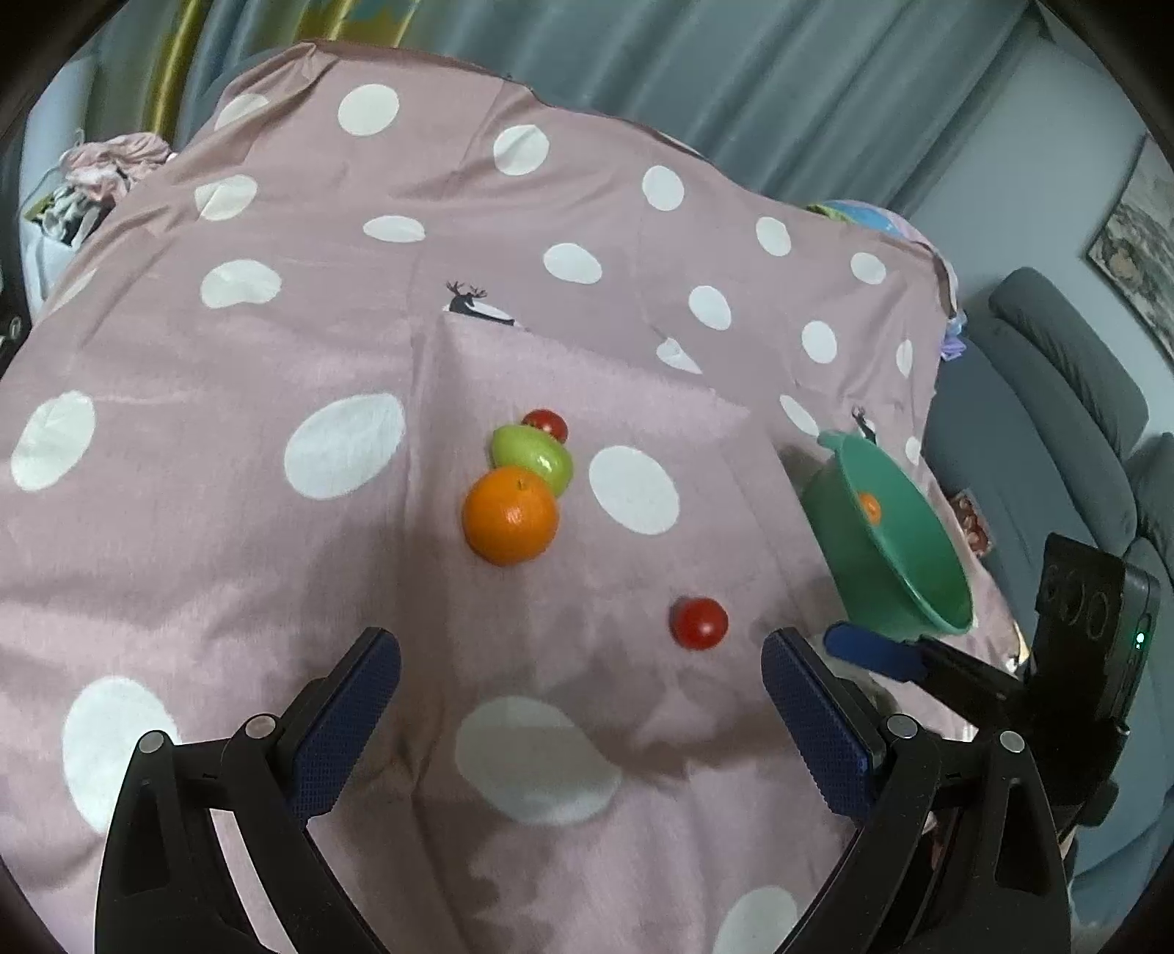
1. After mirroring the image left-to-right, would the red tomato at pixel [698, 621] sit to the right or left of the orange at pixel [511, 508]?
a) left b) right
a
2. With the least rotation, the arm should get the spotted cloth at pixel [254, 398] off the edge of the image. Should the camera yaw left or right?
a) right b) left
a
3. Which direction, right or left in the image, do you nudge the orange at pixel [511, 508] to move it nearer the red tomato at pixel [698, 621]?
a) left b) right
b
